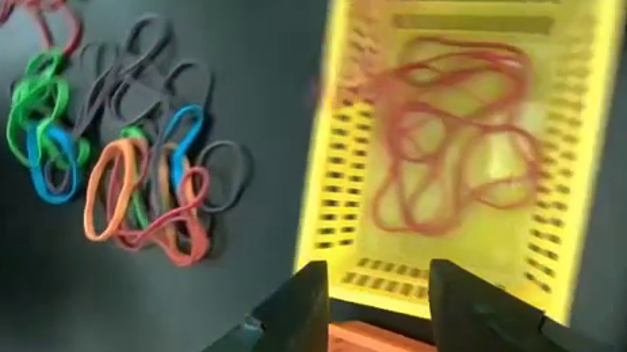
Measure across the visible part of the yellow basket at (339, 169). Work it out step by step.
True size ≈ 11.6 cm
Edge pixels: (317, 114), (599, 152)
Size in the image = √((599 - 317)² + (152 - 114)²) = 285 px
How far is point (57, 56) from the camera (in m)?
0.33
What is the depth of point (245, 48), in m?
0.28
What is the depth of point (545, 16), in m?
0.20
